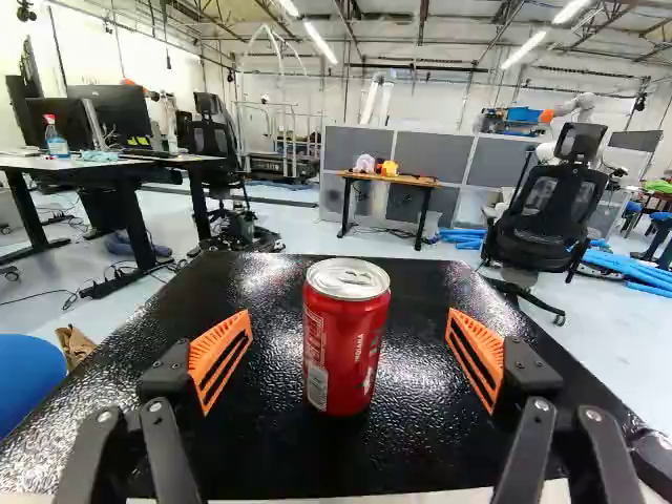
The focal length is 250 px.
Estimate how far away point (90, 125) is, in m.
1.541
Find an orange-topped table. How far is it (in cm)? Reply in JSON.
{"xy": [387, 176], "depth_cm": 257.7}
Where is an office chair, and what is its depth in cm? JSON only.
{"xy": [546, 215], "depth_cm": 143.3}
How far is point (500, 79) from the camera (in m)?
5.921
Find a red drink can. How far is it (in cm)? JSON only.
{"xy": [345, 336], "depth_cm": 16.0}
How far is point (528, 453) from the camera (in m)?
0.087
